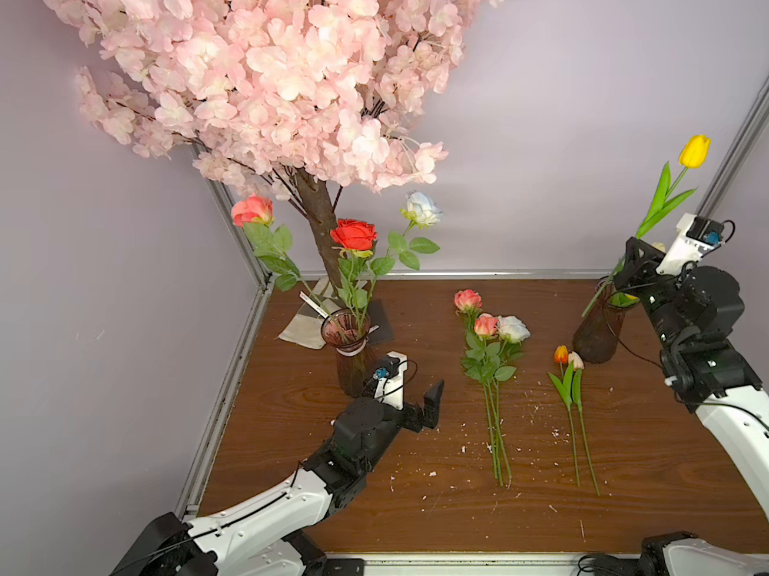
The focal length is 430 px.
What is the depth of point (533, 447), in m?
0.907
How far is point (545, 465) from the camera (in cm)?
88.7
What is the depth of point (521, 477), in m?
0.864
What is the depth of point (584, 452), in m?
0.896
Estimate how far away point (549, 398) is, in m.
0.985
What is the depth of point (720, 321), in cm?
50.1
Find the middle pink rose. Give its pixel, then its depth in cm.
(486, 326), 105.5 cm
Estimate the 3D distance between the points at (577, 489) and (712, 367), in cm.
44.5
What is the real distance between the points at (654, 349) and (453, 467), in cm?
59.0
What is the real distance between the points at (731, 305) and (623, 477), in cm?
50.8
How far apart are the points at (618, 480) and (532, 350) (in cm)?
34.1
